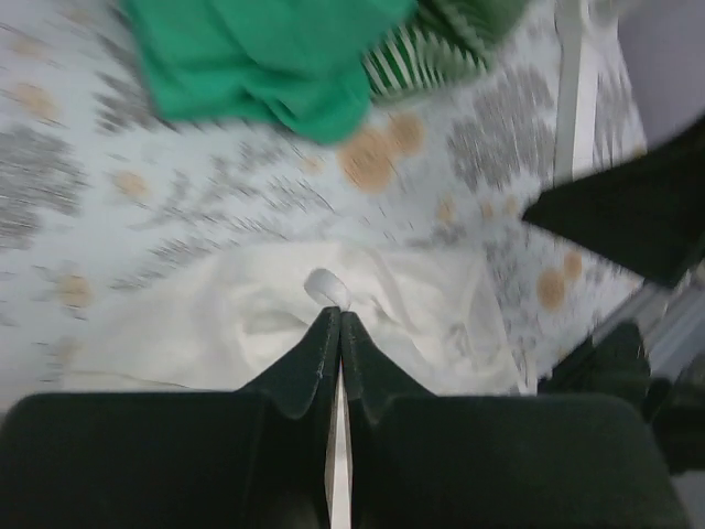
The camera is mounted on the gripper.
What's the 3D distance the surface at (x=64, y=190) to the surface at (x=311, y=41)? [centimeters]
Around 14 cm, point to point.

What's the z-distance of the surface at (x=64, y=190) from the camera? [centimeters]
Roughly 22 cm.

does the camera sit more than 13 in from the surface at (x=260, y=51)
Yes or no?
no

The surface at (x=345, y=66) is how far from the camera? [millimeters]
Its depth is about 259 mm.

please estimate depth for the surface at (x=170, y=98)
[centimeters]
22 cm or so.

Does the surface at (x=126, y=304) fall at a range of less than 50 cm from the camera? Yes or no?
yes

